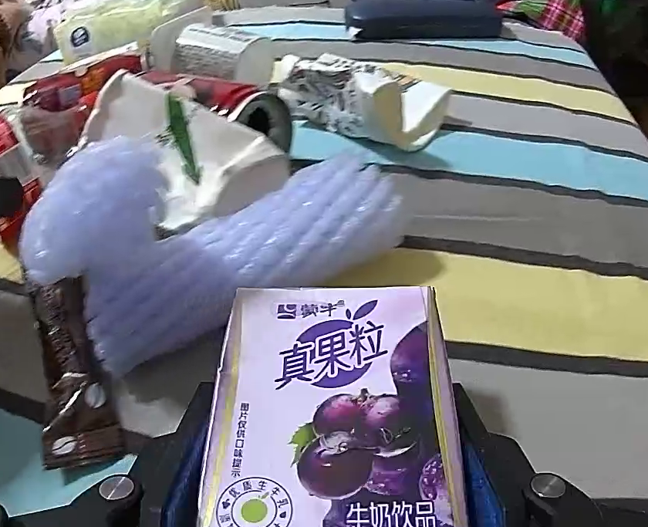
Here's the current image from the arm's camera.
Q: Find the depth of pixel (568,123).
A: about 10.1 inches
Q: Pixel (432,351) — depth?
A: about 3.9 inches
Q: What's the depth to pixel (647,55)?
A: about 26.0 inches
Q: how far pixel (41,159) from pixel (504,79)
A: about 11.7 inches
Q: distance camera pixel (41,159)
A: about 7.5 inches
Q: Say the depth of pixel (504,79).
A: about 12.0 inches
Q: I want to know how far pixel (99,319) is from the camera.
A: about 5.0 inches
